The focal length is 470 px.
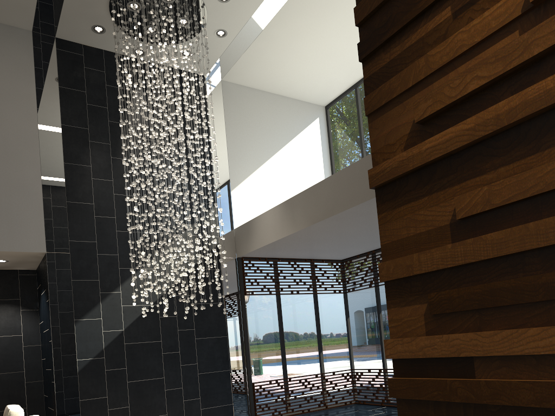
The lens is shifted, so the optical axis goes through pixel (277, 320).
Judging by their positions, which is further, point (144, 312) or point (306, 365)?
point (306, 365)

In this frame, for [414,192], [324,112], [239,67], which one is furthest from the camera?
[324,112]

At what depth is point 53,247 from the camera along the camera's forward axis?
6431mm

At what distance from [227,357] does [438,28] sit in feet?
22.7

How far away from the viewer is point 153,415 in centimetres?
696

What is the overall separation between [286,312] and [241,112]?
363 centimetres

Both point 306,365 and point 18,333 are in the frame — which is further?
point 306,365

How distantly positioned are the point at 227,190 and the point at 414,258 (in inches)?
289

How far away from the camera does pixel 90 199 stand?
266 inches

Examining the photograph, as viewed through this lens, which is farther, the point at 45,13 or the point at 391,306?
the point at 45,13

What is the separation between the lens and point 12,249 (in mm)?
6160

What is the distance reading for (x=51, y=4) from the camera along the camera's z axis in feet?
19.9

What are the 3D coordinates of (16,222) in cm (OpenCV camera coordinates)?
(-347, -129, 621)

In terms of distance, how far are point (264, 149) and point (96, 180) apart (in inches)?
122

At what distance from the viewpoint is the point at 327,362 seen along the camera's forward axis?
880cm

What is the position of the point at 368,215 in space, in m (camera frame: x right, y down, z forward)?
(1.16, -1.33, 5.93)

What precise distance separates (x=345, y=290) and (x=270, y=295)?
1.64 meters

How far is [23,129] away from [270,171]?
3970mm

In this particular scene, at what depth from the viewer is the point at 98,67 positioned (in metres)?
7.00

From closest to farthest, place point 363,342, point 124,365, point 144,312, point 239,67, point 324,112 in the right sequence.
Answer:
point 144,312, point 124,365, point 239,67, point 363,342, point 324,112

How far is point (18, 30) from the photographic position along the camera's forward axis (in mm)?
6441

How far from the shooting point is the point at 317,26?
697 centimetres

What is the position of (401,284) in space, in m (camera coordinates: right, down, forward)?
(0.29, -0.09, 1.11)
